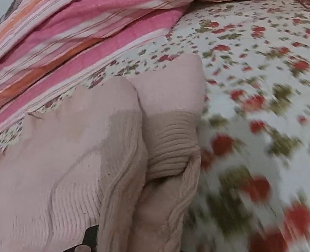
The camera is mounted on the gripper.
the point at [289, 243] depth from viewpoint: 8.2 cm
the point at [167, 42] to the point at [287, 199] straight line: 29.4 cm
depth at the point at [287, 199]: 9.8 cm
